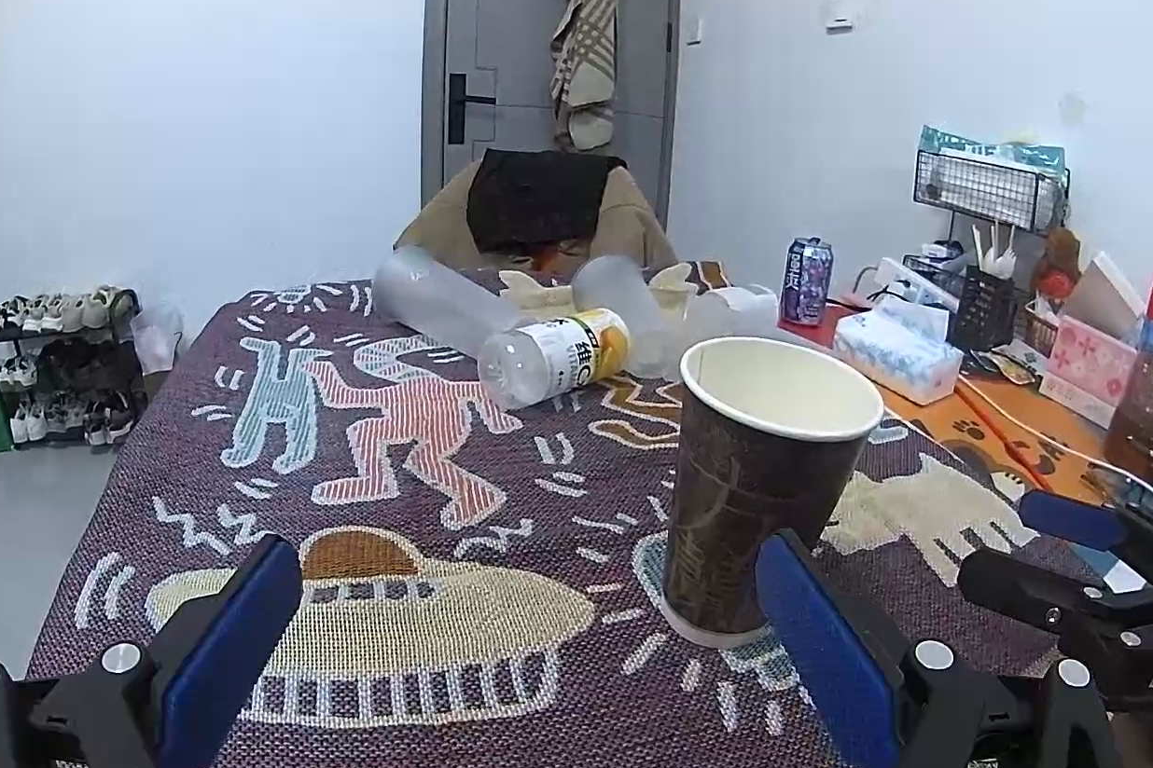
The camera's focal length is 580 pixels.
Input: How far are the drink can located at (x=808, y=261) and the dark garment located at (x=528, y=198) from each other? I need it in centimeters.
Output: 64.0cm
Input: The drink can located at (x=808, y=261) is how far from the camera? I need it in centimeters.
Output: 67.9cm
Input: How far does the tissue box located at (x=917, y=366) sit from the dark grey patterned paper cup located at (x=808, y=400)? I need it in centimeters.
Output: 38.2cm
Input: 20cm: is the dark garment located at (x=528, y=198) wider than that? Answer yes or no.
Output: Yes
